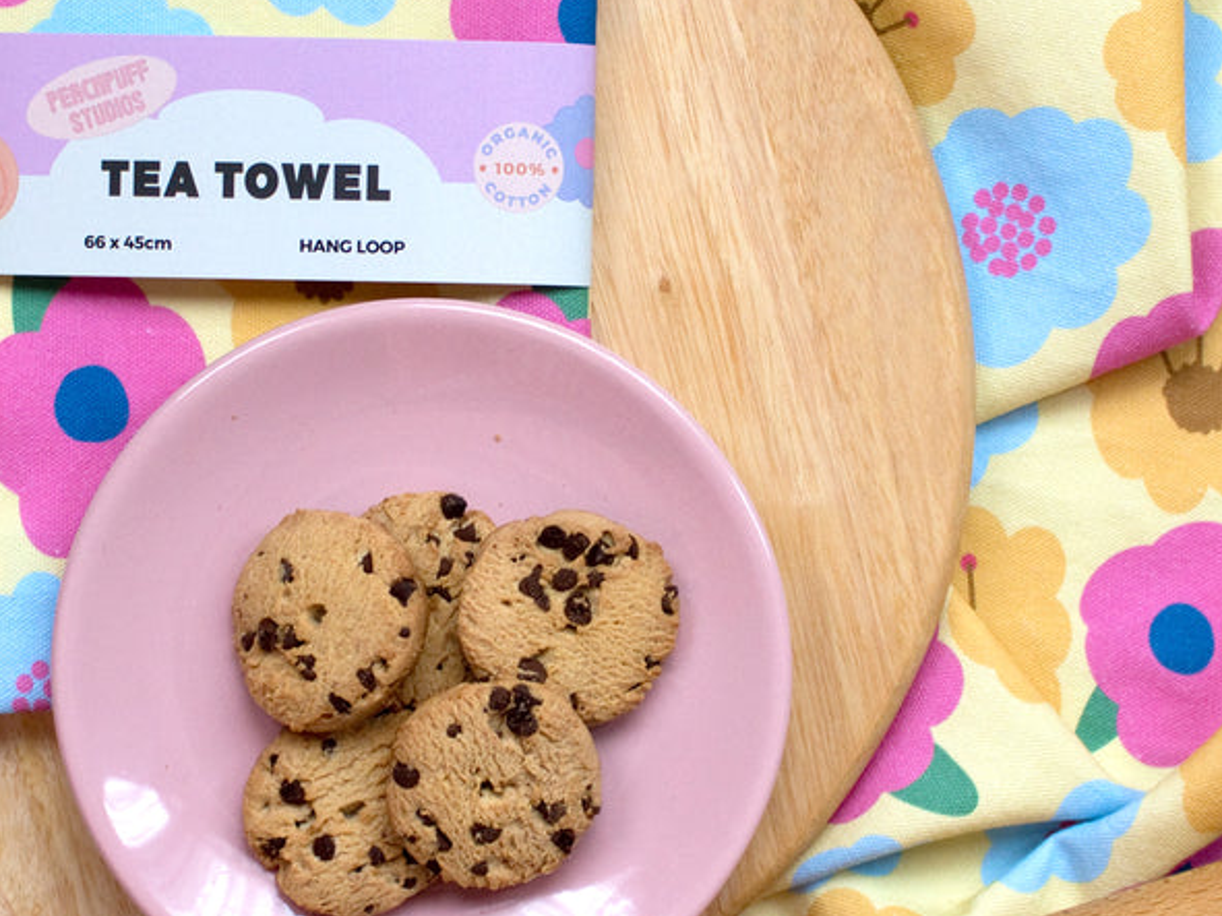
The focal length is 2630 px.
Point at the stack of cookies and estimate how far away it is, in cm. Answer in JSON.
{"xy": [439, 691], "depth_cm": 59.3}
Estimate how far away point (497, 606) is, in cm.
57.1
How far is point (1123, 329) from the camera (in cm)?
62.3
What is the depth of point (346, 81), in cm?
59.3
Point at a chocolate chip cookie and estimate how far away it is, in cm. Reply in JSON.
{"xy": [327, 619], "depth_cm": 56.9}
